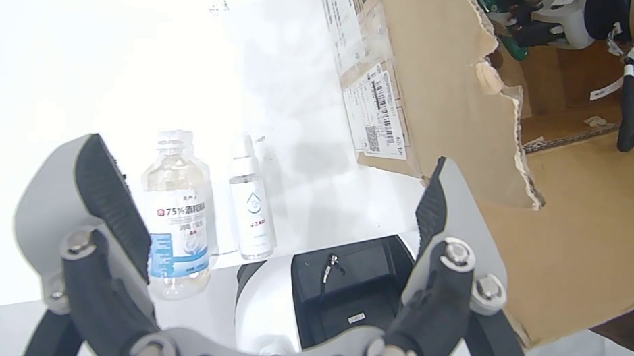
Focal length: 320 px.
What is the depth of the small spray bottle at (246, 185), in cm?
37.2
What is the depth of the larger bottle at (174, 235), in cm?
35.2
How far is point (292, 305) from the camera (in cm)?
68.5
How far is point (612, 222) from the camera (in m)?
0.206
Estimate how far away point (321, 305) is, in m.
0.787
